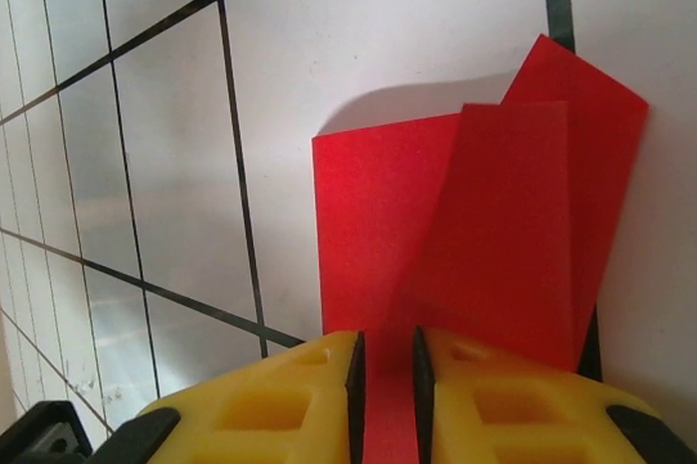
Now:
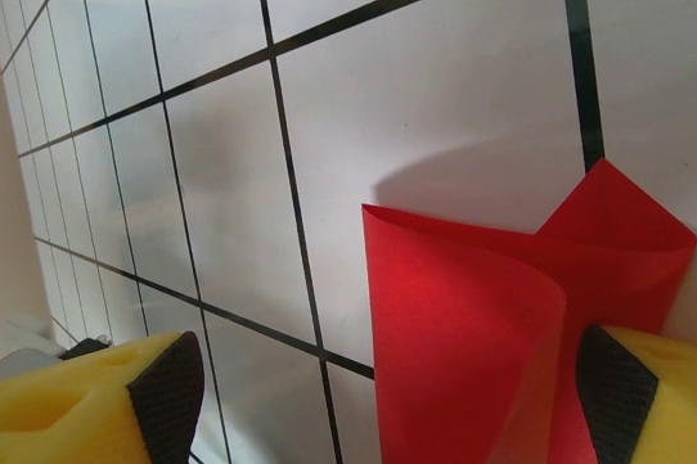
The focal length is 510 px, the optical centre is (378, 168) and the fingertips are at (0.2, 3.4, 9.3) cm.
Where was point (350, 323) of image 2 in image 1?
[292, 297]
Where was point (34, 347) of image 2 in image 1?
out of view
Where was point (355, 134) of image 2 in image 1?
[303, 73]
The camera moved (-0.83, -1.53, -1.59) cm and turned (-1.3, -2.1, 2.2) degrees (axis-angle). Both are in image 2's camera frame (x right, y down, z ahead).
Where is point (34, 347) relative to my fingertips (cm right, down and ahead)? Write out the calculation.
Match in image 1: out of view, so can't triangulate
Depth by eye ~ 14.3 cm
Right of the camera ~ -9.8 cm
Down from the camera ~ 5.1 cm
From the fingertips = (right, down, depth) - fingertips = (-9.8, 5.1, 14.3) - (0.2, 3.4, 9.3) = (-10.0, 1.7, 5.0) cm
Between the fingers? no
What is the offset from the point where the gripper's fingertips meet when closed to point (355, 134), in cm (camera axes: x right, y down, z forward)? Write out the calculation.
Match in image 1: (303, 73)
Lens distortion: small
Without the rotation = (303, 73) rotated by (1.3, 2.1, -2.2) degrees = (318, 64)
Parallax in y = 64 - 134 = -70 px
Pixels from centre = 64 - 168 = -104 px
Depth = (focal length * move down - pixels from centre * move ahead) / parallax = (510 * (-1.53) - (-104) * (-1.59)) / (-70) = (-780.3 - 165.36) / (-70) = -945.66 / (-70) = 13.5 cm
Right of the camera = (x - centre x) * depth / focal length = (355 - 378) * 13.5 / 510 = -0.6 cm
Down from the camera = (y - centre y) * depth / focal length = (134 - 168) * 13.5 / 510 = -0.9 cm
From the fingertips = (right, down, depth) - fingertips = (-0.6, -0.9, 13.5) - (0.2, 3.4, 9.3) = (-0.8, -4.3, 4.2) cm
Between the fingers? no
